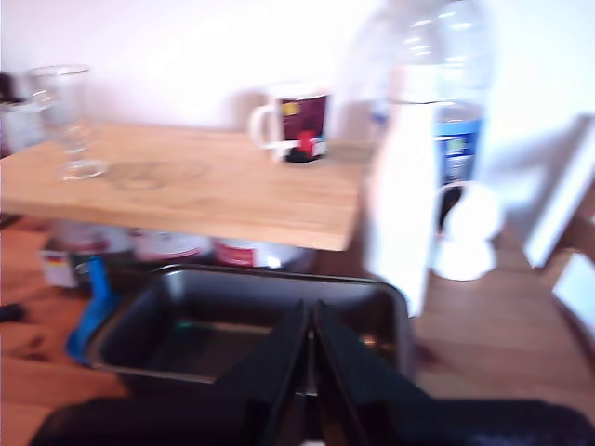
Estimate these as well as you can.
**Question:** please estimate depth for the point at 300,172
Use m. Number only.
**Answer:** 0.50

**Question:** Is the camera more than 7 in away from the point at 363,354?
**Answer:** Nope.

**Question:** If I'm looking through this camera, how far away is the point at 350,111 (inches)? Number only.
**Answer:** 26

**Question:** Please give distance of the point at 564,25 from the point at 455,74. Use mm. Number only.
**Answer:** 156

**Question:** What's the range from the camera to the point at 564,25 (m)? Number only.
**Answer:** 0.58

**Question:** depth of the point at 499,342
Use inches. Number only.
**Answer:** 18

